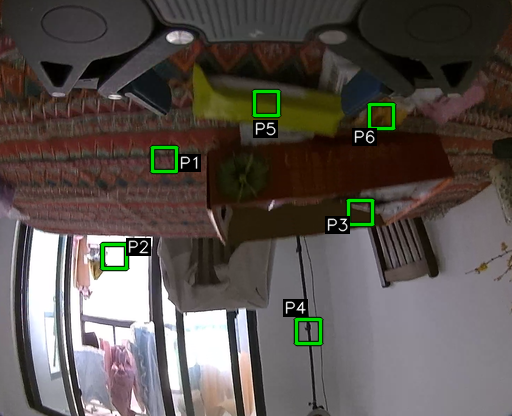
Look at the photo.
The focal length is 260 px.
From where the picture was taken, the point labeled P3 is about 1.6ft away.
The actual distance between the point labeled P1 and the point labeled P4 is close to 5.4ft.
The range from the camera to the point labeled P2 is 11.1ft.
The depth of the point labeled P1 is 1.0ft.
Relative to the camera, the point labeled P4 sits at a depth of 5.3ft.
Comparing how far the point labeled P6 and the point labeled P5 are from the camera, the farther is the point labeled P6.
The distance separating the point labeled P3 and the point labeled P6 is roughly 1.0ft.
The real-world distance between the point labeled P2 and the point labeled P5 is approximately 12.7ft.
